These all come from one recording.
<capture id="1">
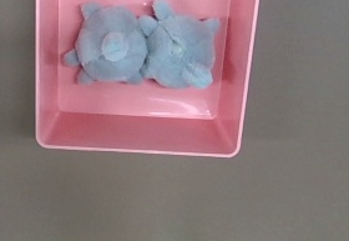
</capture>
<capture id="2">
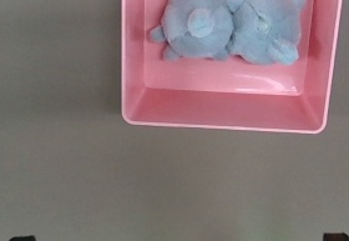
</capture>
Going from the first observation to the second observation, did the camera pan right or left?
Left
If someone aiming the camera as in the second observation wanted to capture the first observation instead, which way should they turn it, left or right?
Right
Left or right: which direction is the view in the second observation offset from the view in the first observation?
Left
